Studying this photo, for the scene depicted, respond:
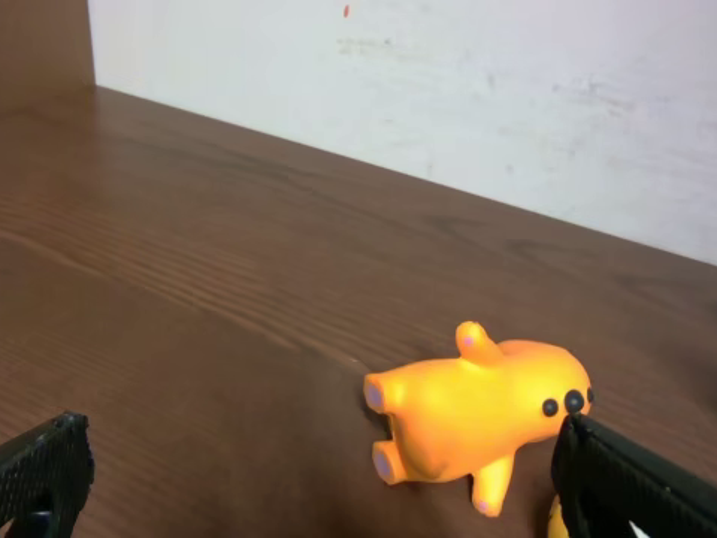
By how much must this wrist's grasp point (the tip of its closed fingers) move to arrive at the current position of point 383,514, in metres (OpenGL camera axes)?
(0.022, -0.096, -0.162)

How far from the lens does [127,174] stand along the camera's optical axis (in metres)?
0.49

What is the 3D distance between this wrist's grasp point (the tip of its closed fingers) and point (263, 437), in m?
0.20

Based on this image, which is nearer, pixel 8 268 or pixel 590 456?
pixel 590 456

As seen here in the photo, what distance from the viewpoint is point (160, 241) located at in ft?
1.34

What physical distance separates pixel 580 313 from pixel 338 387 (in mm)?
253

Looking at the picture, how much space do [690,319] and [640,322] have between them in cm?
6.3

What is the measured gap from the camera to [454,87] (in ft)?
1.83

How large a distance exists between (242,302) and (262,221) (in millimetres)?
122

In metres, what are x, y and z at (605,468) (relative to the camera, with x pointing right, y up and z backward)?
(0.040, -0.033, -0.082)

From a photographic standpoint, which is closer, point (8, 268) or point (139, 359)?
point (139, 359)

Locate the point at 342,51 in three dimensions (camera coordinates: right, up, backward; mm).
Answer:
(-20, 255, -568)

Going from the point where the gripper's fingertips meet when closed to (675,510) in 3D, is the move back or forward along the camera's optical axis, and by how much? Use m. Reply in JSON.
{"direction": "back", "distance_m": 0.027}

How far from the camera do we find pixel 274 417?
0.29 meters

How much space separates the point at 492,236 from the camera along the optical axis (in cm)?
53.8

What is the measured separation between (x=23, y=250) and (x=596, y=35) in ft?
1.85

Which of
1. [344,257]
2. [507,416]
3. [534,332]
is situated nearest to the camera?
[507,416]

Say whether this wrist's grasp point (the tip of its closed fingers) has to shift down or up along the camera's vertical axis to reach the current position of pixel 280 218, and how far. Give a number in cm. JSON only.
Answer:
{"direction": "up", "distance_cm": 8.4}

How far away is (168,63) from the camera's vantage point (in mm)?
629

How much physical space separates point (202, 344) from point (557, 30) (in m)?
0.46

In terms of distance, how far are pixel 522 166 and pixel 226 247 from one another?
14.30 inches

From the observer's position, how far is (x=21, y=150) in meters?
0.48

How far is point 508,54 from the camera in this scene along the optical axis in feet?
1.74

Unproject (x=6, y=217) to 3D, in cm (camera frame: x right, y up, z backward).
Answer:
(-30.3, 4.4, -39.0)

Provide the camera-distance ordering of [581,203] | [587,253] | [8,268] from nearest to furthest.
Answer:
[8,268] → [587,253] → [581,203]

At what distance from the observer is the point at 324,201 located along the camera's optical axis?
0.53 m

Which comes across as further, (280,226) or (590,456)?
(280,226)
